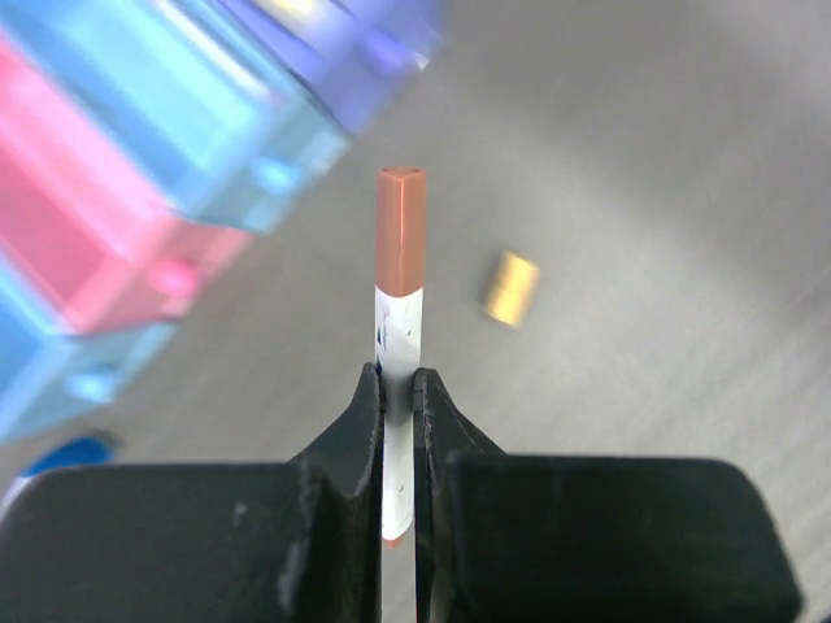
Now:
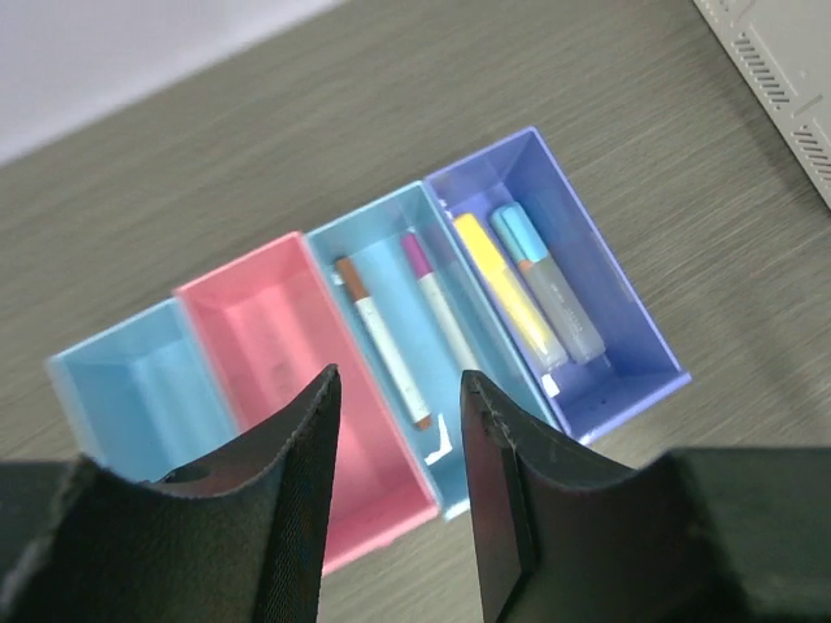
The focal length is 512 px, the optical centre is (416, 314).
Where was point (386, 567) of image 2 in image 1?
[241, 332]
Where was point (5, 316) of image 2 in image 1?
out of view
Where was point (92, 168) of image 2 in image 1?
out of view
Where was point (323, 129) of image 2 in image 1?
out of view
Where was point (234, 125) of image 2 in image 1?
out of view
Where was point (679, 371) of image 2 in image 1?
out of view
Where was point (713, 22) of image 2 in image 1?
out of view
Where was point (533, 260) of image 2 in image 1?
out of view
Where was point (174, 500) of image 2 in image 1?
on the gripper
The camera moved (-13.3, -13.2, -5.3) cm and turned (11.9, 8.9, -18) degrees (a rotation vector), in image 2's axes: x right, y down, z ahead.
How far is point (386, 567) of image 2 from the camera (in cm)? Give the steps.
In image 1: (241, 332)
Lens distortion: small
With the camera's turn undone = (241, 332) rotated by (-11.9, -8.9, 18) degrees = (129, 370)
Parallax in x = 129 - 386 = -257 px
Pixels from centre = 129 - 416 = -287 px
Depth = (focal length · move right - pixels from centre · move ahead) / parallax = (512 · (-13.3) - (-287) · (-5.3)) / (-257) = (-6809.6 - 1521.1) / (-257) = -8330.7 / (-257) = 32.4 cm
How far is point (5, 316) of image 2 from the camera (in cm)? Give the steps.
In image 1: out of view, so can't triangulate
Estimated depth ≈ 33.7 cm
